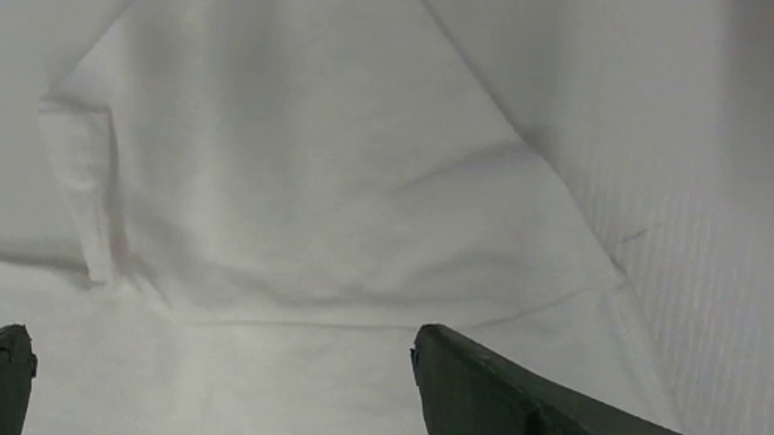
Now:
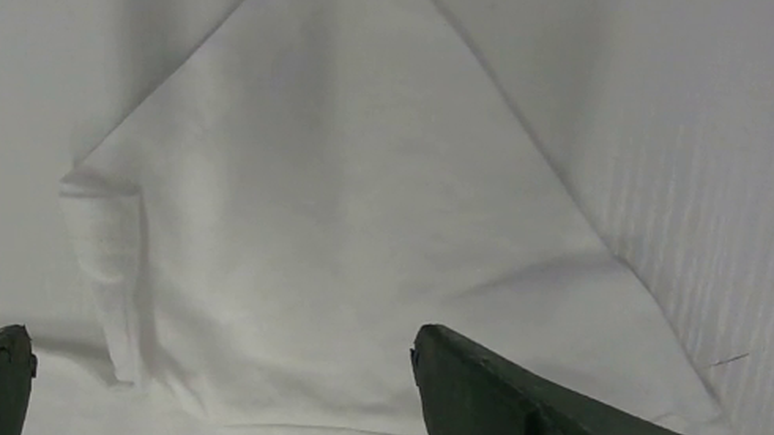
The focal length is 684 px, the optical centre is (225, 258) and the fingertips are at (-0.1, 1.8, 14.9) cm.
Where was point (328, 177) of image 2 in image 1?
[277, 90]
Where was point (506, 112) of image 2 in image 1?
[430, 21]
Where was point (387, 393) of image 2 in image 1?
[337, 286]
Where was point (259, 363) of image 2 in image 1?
[220, 265]
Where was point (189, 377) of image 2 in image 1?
[157, 277]
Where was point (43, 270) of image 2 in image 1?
[22, 186]
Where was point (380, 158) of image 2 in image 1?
[323, 69]
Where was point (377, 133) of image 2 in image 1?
[319, 45]
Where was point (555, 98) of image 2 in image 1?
[471, 6]
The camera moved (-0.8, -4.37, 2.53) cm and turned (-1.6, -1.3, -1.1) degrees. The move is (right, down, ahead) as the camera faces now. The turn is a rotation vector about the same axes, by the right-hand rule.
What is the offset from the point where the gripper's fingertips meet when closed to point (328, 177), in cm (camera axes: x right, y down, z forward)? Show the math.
In image 1: (277, 90)
Lens distortion: small
Corrected for the turn = (277, 90) rotated by (1.6, 1.3, 1.1) degrees = (297, 70)
Shift in y = 70 - 177 = -107 px
Pixels from centre = 70 - 258 = -188 px
Depth = (focal length × move down - pixels from centre × move ahead) / shift = (684 × (-4.37) - (-188) × 2.53) / (-107) = (-2989.08 - (-475.64)) / (-107) = -2513.44 / (-107) = 23.5 cm
Right of the camera = (x - centre x) × depth / focal length = (328 - 225) × 23.5 / 684 = 3.5 cm
Down from the camera = (y - centre y) × depth / focal length = (177 - 258) × 23.5 / 684 = -2.8 cm
From the fingertips = (right, down, depth) - fingertips = (3.5, -2.8, 23.5) - (-0.1, 1.8, 14.9) = (3.6, -4.6, 8.6) cm
Would the fingertips close on that exact spot? no
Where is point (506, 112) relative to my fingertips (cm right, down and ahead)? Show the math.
In image 1: (430, 21)
Lens distortion: small
Corrected for the turn = (430, 21) rotated by (1.6, 1.3, 1.1) degrees = (454, 2)
Shift in y = 2 - 112 = -110 px
Pixels from centre = 2 - 258 = -256 px
Depth = (focal length × move down - pixels from centre × move ahead) / shift = (684 × (-4.37) - (-256) × 2.53) / (-110) = (-2989.08 - (-647.68)) / (-110) = -2341.4 / (-110) = 21.3 cm
Right of the camera = (x - centre x) × depth / focal length = (506 - 225) × 21.3 / 684 = 8.8 cm
Down from the camera = (y - centre y) × depth / focal length = (112 - 258) × 21.3 / 684 = -4.5 cm
From the fingertips = (right, down, depth) - fingertips = (8.8, -4.5, 21.3) - (-0.1, 1.8, 14.9) = (8.9, -6.3, 6.4) cm
Would the fingertips close on that exact spot? no
